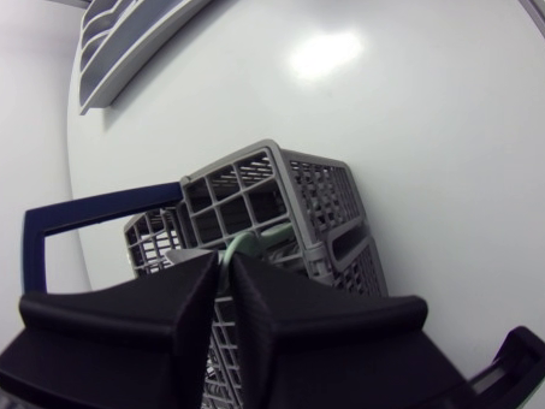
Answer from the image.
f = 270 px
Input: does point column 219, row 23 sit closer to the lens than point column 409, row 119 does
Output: no
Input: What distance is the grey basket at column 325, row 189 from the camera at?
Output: The camera is 5.8 in from the grey basket at column 325, row 189.
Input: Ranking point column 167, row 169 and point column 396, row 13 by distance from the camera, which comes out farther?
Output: It would be point column 167, row 169.
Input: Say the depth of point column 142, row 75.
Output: Around 14.2 in.
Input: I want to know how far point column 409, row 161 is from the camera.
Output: Approximately 7.5 in.
